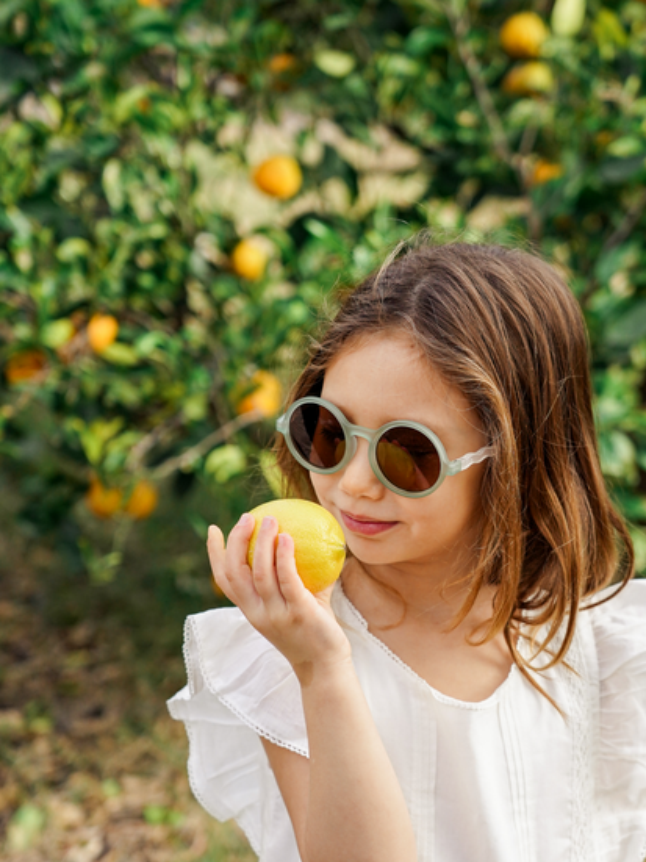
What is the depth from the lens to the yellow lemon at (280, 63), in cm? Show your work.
Edges: (268, 63), (297, 63)
True size parallel to the image plane ≈ 7.2 cm
Apparent size = 297 - 268 = 29 px
Focal length ≈ 890 px
Depth = focal length · true size / apparent size = 890 · 7.2 / 29 = 221.0 cm
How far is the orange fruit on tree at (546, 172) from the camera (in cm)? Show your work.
Edges: (531, 172), (562, 172)
True size parallel to the image plane ≈ 7.9 cm
Apparent size = 562 - 531 = 31 px
Depth = focal length · true size / apparent size = 890 · 7.9 / 31 = 226.8 cm
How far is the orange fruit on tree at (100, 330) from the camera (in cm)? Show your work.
Edges: (101, 313), (101, 353)
True size parallel to the image plane ≈ 8.7 cm
Apparent size = 353 - 313 = 40 px
Depth = focal length · true size / apparent size = 890 · 8.7 / 40 = 193.6 cm
